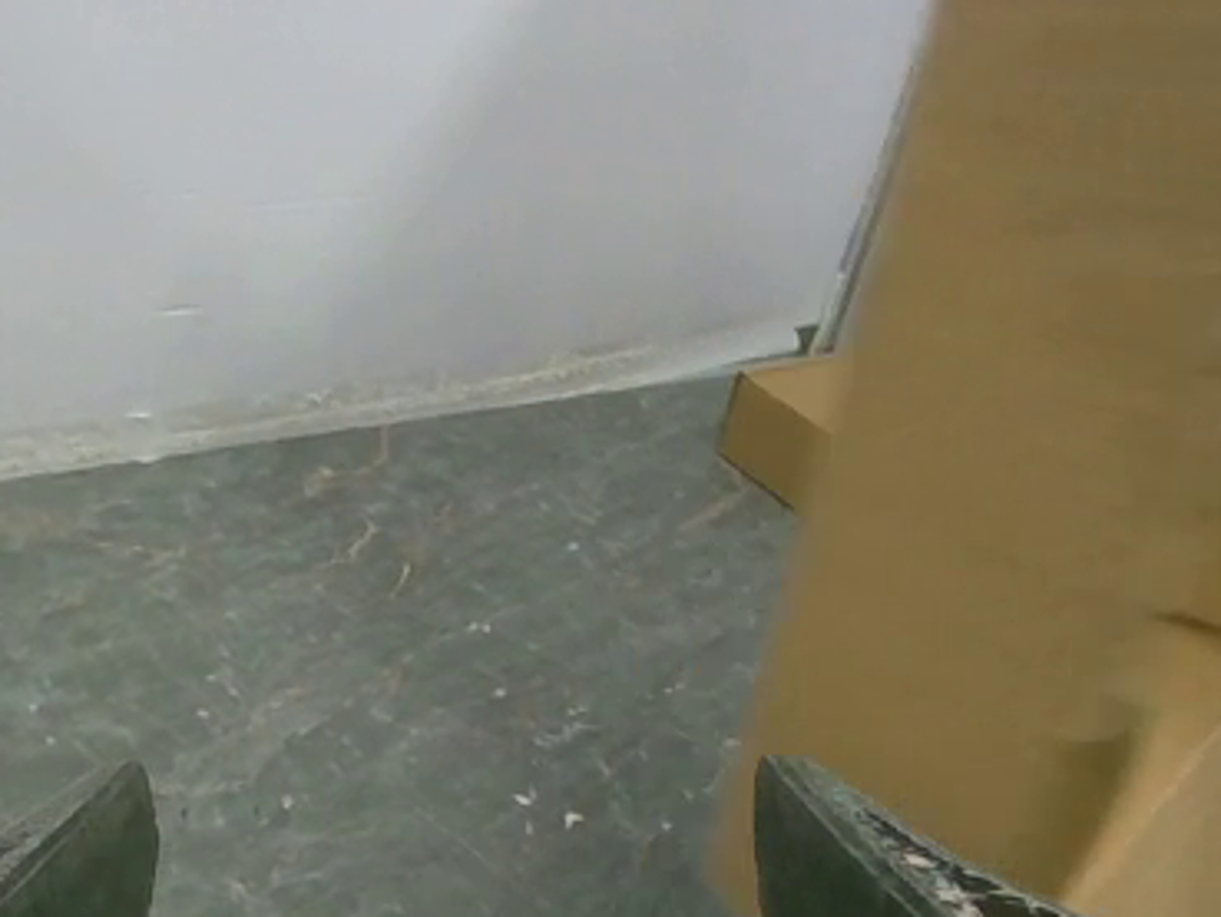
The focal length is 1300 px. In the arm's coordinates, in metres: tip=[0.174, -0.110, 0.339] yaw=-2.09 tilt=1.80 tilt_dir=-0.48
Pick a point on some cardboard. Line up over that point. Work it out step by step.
Cardboard: pixel (1176, 210)
Spot straight below the gripper: below the picture
Gap right in the picture ≈ 0.114 m
Gap up in the picture ≈ 0.100 m
Picture right, in the arm's axes = (cos(yaw), sin(yaw)) = (cos(-2.09), sin(-2.09)) = (-0.496, -0.868)
Picture up, in the arm's axes = (-sin(yaw), cos(yaw)) = (0.868, -0.496)
Move = gap right × picture right + gap up × picture up = 0.114 × (-0.496, -0.868) + 0.100 × (0.868, -0.496) = (0.030, -0.149) m
Goal = tip + move = (0.174, -0.110) + (0.030, -0.149) = (0.204, -0.259) m
Distance to move = √(0.030² + (-0.149)²) = 0.152 m
Lined up already (within 0.02 m)? 0.152 ≥ 0.02, so no
